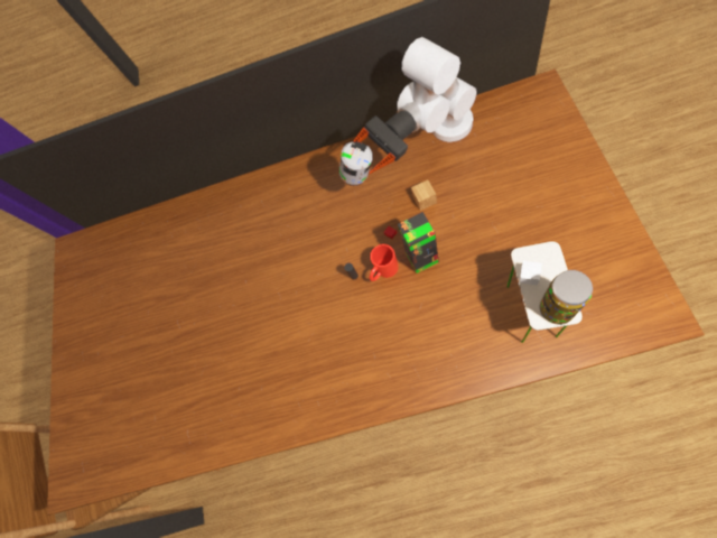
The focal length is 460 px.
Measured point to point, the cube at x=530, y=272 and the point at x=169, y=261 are 1.15 metres apart.
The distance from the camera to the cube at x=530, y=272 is 1.03 metres.
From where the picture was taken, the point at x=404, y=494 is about 1.95 metres away.
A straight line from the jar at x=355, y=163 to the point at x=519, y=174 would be 0.54 metres long.
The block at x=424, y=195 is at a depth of 1.39 metres.
